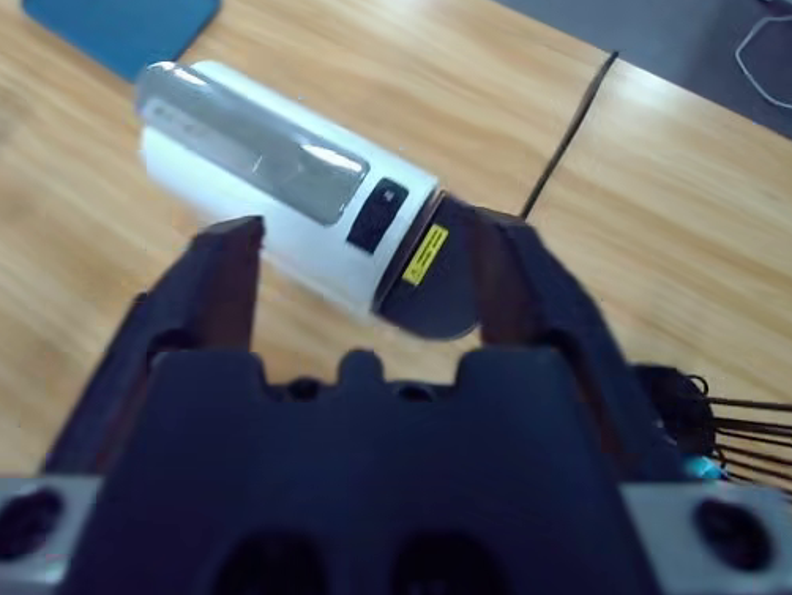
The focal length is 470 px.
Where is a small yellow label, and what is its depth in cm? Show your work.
Pixel: (434, 240)
Edge pixels: (409, 283), (441, 227)
Span in pixels = sqrt((441 - 409)^2 + (283 - 227)^2) = 64 px
Real span ≈ 4.7 cm
Depth = focal length * real span / span in pixels = 470 * 4.7 / 64 = 34.5 cm
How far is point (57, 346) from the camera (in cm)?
49.7
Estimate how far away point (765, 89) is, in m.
1.35
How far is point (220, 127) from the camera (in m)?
0.30
